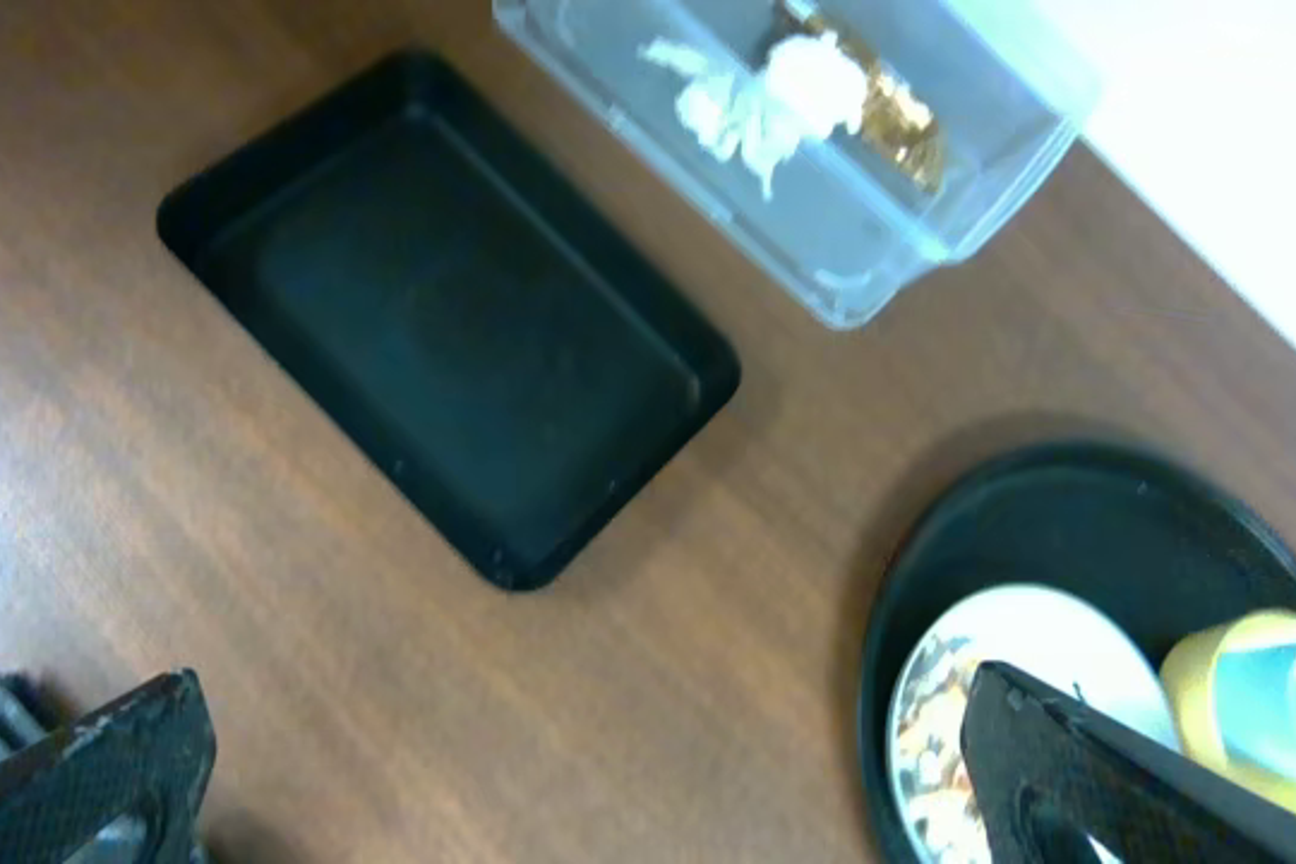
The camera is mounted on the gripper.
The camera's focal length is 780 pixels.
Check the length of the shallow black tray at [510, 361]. 27.3 cm
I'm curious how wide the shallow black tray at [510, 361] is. 18.9 cm
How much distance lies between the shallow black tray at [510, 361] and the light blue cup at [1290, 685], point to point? 44.2 cm
